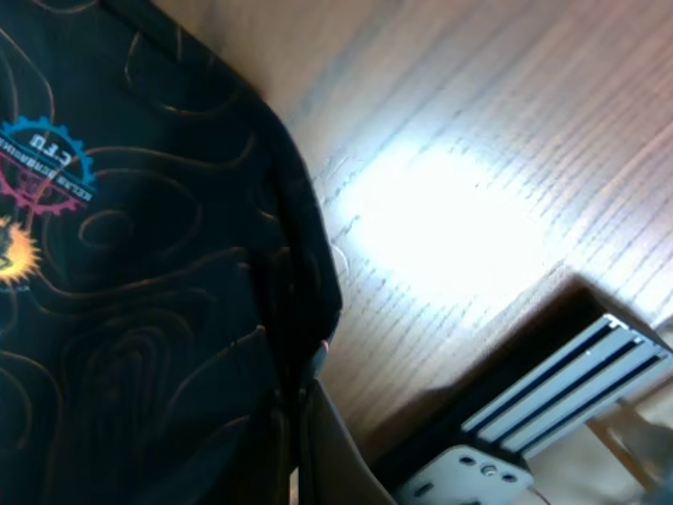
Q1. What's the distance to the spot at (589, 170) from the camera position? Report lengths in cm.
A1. The camera is 20.7 centimetres from the spot at (589, 170).

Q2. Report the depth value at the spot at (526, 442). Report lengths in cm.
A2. Maybe 28.0 centimetres.

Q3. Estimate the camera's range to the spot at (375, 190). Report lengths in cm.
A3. About 19.9 centimetres from the camera.

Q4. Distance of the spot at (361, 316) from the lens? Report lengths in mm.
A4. It's about 238 millimetres away.

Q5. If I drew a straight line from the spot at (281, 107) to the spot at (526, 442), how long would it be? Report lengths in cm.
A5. Straight line: 24.0 centimetres.

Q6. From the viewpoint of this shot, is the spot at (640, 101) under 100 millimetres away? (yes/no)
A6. no

